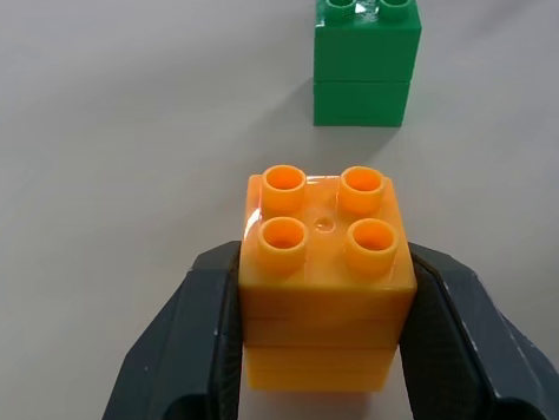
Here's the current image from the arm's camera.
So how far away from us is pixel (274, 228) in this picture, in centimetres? about 8.3 centimeters
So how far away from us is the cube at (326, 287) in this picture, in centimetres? about 7.9 centimeters
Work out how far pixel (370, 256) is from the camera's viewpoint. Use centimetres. about 7.6 centimeters
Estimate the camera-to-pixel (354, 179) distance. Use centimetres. about 9.3 centimeters
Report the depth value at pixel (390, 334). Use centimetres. about 8.7 centimeters
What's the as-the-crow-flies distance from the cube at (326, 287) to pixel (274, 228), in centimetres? about 1.4 centimeters
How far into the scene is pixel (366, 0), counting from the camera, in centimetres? about 15.2 centimeters
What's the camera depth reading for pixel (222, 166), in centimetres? about 15.9 centimeters
